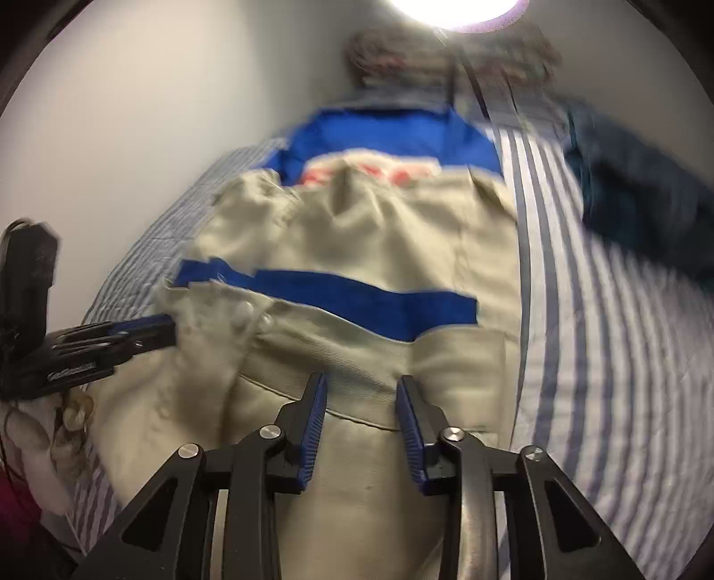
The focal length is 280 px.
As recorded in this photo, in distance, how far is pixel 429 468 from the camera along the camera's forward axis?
0.07m

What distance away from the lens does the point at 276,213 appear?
0.21 m

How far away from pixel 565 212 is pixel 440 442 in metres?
0.26

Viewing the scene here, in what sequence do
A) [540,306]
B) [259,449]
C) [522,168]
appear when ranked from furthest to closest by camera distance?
1. [522,168]
2. [540,306]
3. [259,449]

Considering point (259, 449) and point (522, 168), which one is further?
point (522, 168)

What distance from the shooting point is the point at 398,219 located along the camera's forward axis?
7.11 inches

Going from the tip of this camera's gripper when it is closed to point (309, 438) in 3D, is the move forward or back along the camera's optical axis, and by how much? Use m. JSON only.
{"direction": "back", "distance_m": 0.050}

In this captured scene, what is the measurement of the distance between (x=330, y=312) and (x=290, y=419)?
0.08 meters

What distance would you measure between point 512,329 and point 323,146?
33.3cm

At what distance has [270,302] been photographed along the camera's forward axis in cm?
16.3

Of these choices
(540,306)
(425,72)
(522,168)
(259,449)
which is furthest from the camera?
(425,72)

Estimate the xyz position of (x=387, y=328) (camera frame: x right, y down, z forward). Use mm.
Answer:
(18, 13, 149)

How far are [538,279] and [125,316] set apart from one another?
41.2cm

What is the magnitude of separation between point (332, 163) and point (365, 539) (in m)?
0.34

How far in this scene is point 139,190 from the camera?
1.195 ft

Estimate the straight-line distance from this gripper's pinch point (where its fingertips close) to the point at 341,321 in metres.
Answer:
0.04

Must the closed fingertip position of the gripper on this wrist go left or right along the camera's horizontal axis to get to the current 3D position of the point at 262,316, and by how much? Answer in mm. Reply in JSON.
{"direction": "left", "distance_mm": 56}

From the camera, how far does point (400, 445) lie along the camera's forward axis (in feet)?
0.38

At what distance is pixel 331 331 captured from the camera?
5.88 inches

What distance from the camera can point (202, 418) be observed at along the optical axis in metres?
0.14

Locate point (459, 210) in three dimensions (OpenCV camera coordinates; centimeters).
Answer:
(7.8, -6.9, 18.5)

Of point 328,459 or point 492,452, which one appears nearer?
point 492,452

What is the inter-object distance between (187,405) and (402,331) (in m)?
0.14

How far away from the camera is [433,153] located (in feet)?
0.94

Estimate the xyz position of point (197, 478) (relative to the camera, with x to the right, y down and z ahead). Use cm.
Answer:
(-4.3, 4.8, 5.5)

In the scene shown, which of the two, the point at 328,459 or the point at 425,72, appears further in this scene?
the point at 425,72

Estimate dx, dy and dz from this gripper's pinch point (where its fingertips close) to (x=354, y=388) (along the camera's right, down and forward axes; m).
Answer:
(-0.001, 0.006, 0.003)
